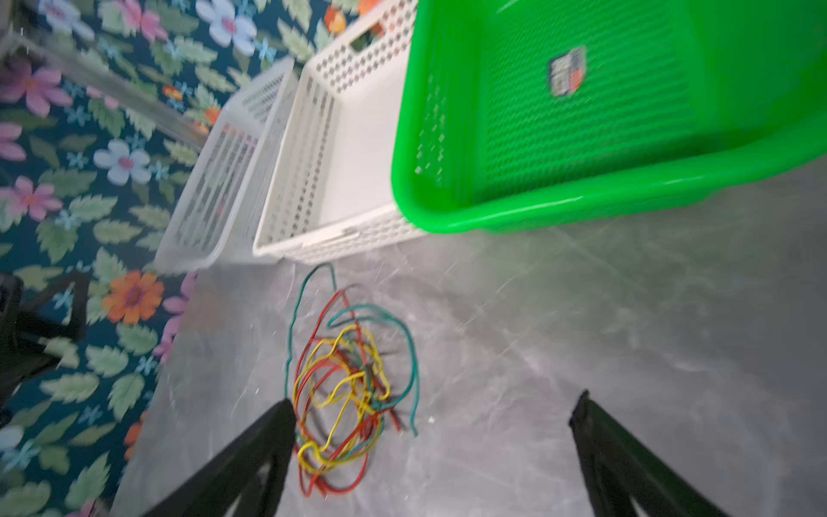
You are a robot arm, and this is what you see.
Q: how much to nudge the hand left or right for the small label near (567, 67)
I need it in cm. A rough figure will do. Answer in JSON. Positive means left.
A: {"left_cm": -15}
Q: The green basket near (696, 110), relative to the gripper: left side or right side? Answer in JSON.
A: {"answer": "right"}
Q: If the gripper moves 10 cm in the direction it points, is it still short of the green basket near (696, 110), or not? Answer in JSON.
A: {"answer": true}
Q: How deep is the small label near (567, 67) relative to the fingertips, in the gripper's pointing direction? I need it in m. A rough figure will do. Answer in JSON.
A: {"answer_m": 0.31}
